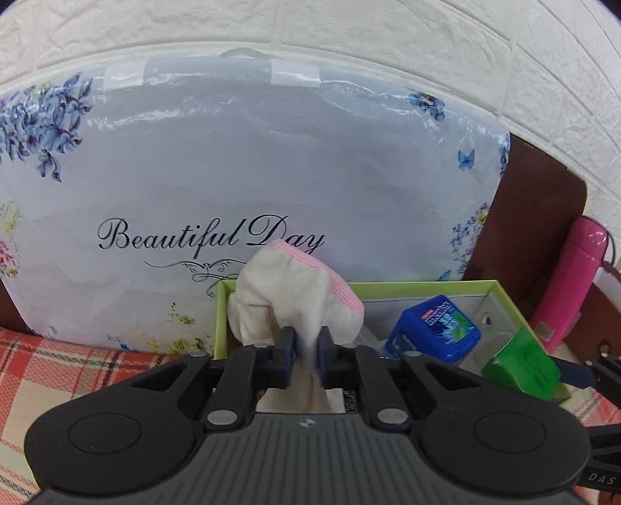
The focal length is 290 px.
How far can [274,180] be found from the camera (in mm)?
180

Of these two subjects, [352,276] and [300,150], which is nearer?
[300,150]

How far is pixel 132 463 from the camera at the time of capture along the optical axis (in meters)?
0.039

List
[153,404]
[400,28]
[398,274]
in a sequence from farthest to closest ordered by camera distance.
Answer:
[398,274], [400,28], [153,404]

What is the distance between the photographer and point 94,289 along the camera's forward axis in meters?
0.201

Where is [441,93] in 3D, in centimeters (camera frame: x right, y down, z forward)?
(10.5, -13.1, 17.7)

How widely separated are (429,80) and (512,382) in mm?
249

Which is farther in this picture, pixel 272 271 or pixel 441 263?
pixel 441 263

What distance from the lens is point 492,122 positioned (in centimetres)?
18.4

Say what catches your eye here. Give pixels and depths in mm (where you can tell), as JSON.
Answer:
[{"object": "white glove", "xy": [294, 303]}, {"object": "bag", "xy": [248, 166], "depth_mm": 172}]

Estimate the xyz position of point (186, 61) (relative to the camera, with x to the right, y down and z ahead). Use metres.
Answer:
(-0.072, -0.121, 0.131)

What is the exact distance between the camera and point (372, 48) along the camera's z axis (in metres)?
0.155

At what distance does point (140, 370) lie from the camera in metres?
0.229

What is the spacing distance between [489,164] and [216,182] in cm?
21.3

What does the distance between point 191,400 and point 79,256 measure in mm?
191

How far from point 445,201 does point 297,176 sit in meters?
0.121

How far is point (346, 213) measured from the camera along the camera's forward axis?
0.202m

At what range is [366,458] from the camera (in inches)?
1.82
